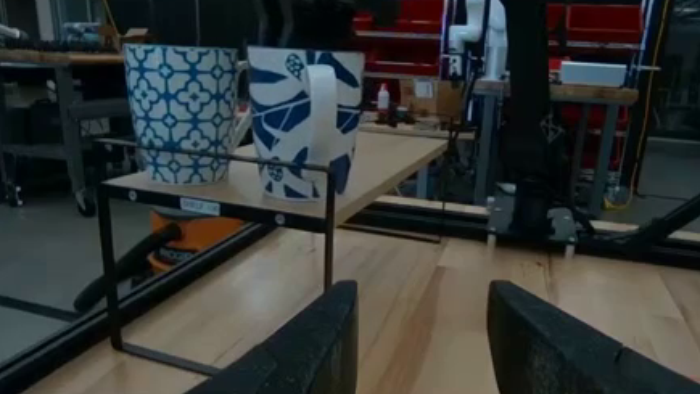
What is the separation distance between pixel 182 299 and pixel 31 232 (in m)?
3.06

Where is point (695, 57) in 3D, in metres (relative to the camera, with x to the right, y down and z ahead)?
(2.799, -1.135, 4.056)

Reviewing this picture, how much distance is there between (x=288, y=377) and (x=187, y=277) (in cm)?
55.4

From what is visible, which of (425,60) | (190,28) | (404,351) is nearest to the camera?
(404,351)

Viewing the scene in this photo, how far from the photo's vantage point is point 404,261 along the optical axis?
0.67m

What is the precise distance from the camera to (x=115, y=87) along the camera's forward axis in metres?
3.75

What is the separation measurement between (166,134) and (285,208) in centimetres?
11.7

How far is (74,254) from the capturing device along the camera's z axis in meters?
2.81

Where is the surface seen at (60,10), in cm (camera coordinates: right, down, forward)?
(-238.2, -153.4, 450.4)

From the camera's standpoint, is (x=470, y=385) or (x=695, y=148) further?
(x=695, y=148)

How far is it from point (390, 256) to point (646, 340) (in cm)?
31.5

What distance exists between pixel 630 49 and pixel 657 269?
9.802 feet

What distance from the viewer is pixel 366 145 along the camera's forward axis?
0.64 metres

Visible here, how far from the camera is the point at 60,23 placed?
452.2cm

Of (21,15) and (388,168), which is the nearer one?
(388,168)

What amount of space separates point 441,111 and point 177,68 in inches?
96.46

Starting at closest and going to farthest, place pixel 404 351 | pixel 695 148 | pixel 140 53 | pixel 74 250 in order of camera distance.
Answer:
pixel 140 53 → pixel 404 351 → pixel 74 250 → pixel 695 148

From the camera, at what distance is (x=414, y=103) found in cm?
282.6

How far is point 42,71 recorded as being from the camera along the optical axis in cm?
353.8

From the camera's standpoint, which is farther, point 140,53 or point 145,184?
point 145,184

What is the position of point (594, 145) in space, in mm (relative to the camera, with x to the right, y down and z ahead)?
(1504, -316, 3117)

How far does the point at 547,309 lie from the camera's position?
0.09m

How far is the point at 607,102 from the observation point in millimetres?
2511
